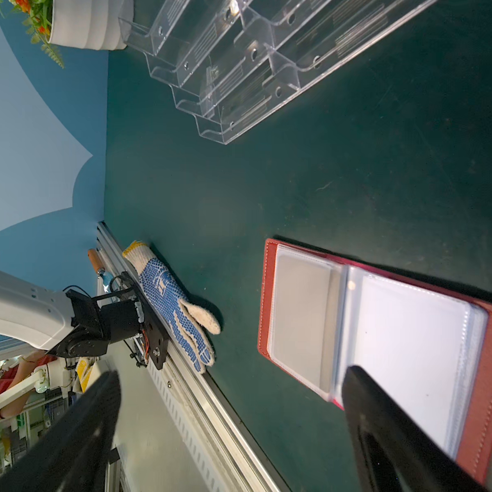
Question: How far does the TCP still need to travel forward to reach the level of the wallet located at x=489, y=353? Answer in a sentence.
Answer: Measured along the approach axis, the fingertips are short of the wallet located at x=489, y=353 by 35 millimetres.

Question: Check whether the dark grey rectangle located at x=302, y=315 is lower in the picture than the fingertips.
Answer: No.

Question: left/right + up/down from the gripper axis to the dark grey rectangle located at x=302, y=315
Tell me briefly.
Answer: Move the gripper 60 millimetres right and 61 millimetres down.

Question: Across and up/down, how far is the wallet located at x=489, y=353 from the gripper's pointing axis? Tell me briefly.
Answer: Move the gripper 127 millimetres right and 21 millimetres down.

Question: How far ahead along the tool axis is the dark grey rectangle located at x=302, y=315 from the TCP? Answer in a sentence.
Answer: The dark grey rectangle located at x=302, y=315 lies ahead of the gripper tips, along the gripper axis, by 106 millimetres.

